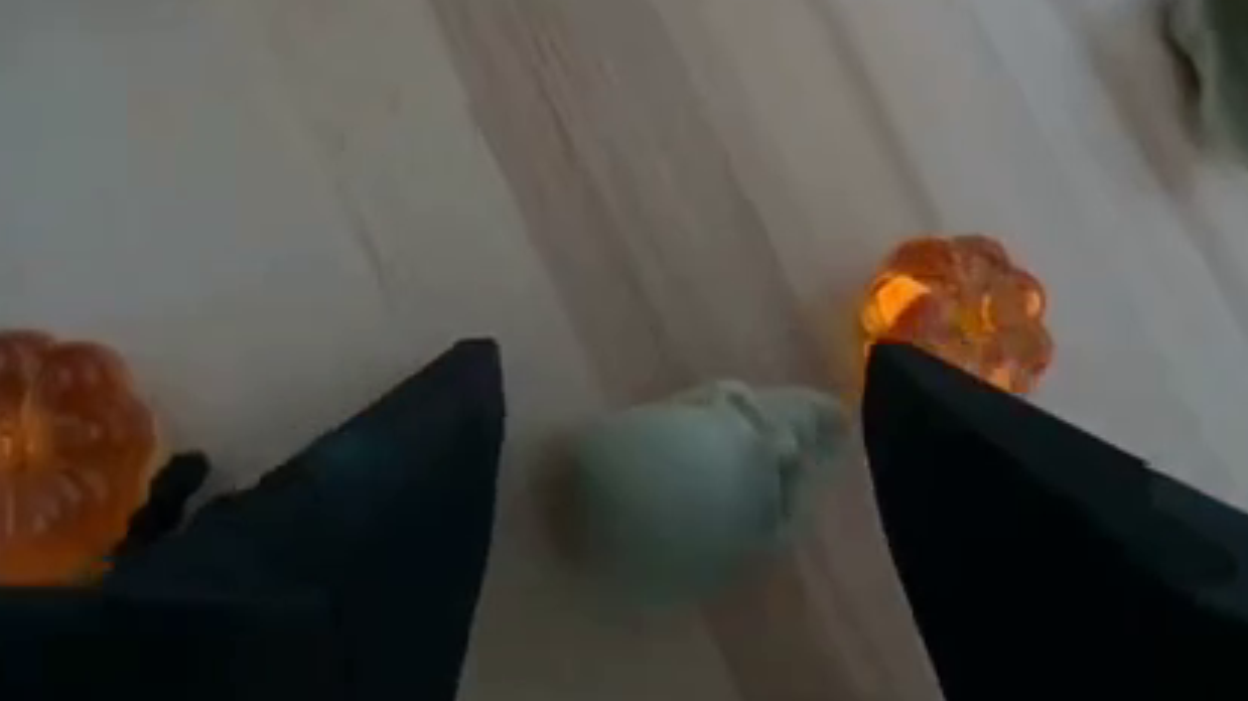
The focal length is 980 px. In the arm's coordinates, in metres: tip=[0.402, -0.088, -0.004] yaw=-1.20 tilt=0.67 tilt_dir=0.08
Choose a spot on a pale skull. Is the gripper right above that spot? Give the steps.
Pale skull: at (702, 481)
Spot straight below the gripper: (680, 384)
Offset right in the picture ≈ -0.003 m
Offset up in the picture ≈ -0.011 m
Picture right, in the arm's axes = (cos(yaw), sin(yaw)) = (cos(-1.20), sin(-1.20)) = (0.362, -0.932)
Picture up, in the arm's axes = (-sin(yaw), cos(yaw)) = (0.932, 0.362)
Move = offset right × picture right + offset up × picture up = -0.003 × (0.362, -0.932) + (-0.011) × (0.932, 0.362) = (-0.011, -0.001) m
Goal = tip + move = (0.402, -0.088) + (-0.011, -0.001) = (0.391, -0.089) m
Distance to move = √((-0.011)² + (-0.001)²) = 0.011 m
Lined up (within 0.02 m)? 0.011 < 0.02, so yes
